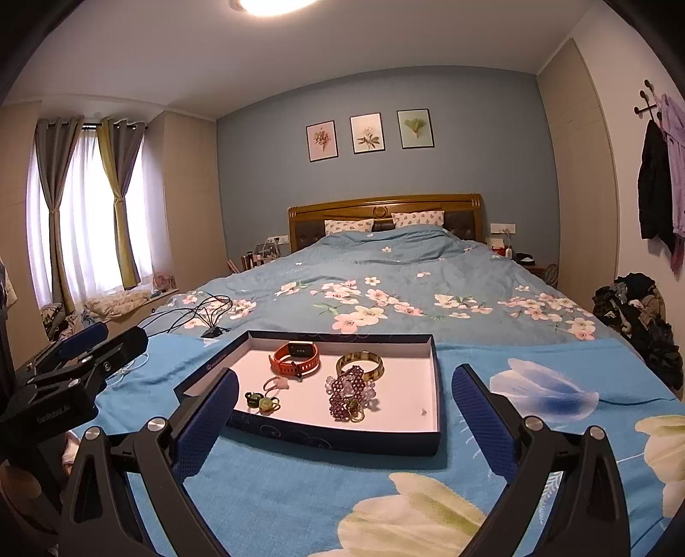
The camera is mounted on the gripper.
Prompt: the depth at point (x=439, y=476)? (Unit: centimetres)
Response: 16.6 cm

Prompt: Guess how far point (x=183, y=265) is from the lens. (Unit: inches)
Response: 90.3 in

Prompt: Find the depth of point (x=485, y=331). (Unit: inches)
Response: 22.0 in

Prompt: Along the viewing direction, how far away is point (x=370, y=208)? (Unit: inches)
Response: 87.8 in

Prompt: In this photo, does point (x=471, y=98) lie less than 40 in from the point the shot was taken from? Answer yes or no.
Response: No

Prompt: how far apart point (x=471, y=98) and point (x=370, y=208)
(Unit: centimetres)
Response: 149.6 cm

